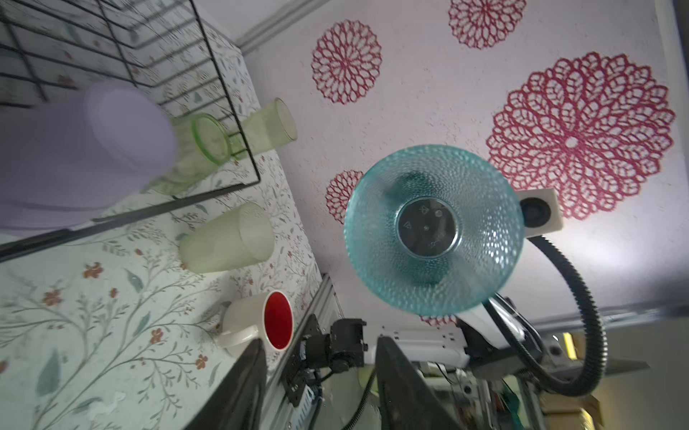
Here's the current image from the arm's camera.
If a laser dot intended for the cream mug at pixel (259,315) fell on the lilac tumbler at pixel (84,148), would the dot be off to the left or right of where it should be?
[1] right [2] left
[2]
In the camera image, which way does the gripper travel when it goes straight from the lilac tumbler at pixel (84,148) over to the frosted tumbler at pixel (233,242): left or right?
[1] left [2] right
[2]
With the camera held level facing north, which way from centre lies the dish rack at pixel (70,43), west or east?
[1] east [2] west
[2]
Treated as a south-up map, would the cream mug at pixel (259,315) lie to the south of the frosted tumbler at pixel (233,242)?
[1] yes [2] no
[2]
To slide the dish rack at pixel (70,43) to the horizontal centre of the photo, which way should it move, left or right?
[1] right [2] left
[1]
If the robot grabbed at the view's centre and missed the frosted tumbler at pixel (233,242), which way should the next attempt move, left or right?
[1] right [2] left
[2]
